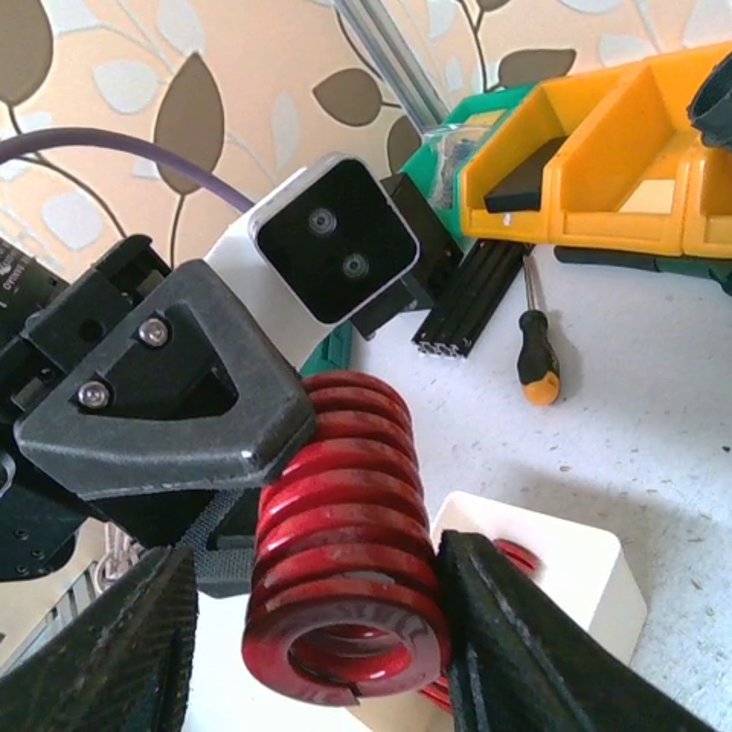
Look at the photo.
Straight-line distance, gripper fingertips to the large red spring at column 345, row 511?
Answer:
~14 millimeters
